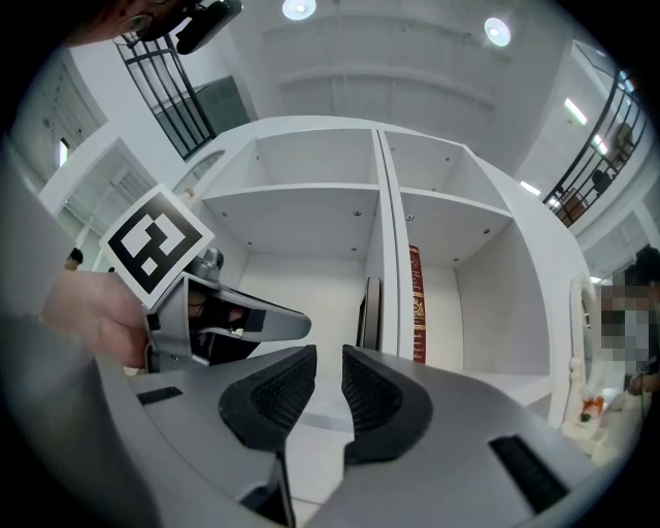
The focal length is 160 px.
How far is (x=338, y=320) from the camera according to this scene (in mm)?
386

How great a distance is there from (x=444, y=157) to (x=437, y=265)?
0.36 m

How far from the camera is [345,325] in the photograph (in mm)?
379

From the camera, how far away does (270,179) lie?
568 mm

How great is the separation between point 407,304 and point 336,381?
0.979 feet

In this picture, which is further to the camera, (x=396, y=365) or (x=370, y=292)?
(x=370, y=292)

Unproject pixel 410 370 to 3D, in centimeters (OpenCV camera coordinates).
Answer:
(4.1, 5.2, 6.5)

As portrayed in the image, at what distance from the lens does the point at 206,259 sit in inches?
4.97

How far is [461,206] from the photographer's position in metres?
0.22

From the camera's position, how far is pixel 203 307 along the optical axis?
0.09 m

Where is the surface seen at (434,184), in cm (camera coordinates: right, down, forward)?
(39.2, -31.1, 47.9)

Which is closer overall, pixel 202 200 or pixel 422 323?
pixel 422 323

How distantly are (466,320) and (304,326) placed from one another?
1.434 feet

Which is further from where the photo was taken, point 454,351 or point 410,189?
point 454,351

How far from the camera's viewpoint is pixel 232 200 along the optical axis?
292 millimetres

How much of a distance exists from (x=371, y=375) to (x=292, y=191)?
0.29 m

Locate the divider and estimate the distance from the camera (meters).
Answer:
(386, 278), 0.171 meters

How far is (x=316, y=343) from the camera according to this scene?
0.36m
